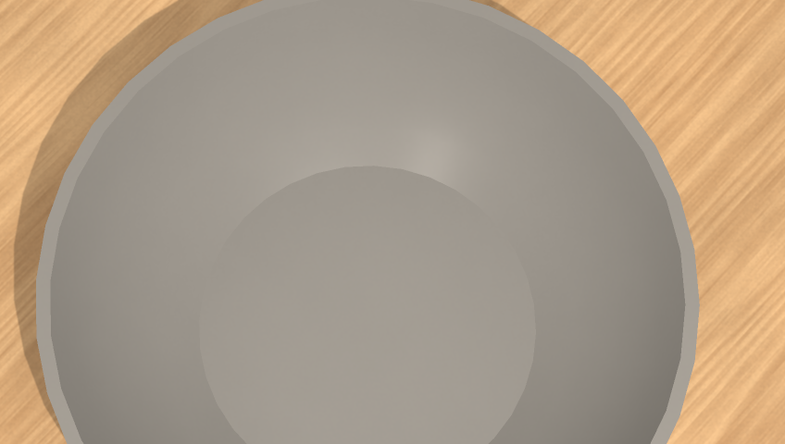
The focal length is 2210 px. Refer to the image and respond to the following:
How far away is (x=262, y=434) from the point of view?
19.05 inches

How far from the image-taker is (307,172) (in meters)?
0.50

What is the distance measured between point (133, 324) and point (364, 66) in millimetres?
77

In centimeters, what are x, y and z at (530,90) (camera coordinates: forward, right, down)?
(48.5, 3.0, -2.9)

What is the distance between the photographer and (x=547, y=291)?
1.612 feet

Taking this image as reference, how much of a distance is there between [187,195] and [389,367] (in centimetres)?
5.9

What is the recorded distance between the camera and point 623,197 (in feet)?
1.57

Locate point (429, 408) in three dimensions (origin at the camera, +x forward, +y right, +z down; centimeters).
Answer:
(48.6, 0.8, 4.1)

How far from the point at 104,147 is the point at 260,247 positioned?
4.5 centimetres

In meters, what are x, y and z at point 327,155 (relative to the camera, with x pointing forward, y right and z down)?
(0.500, -0.015, -0.015)

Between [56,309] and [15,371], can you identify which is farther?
[15,371]

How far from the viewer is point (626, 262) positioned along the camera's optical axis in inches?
18.85

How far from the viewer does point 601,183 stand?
48.2cm

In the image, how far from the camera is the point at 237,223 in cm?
49.7

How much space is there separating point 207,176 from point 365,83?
41 mm

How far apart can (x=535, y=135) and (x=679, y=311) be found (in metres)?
0.05

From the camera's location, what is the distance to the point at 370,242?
49.6 centimetres

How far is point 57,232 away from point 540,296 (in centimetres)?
10.8

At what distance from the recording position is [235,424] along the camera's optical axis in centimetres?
48.4
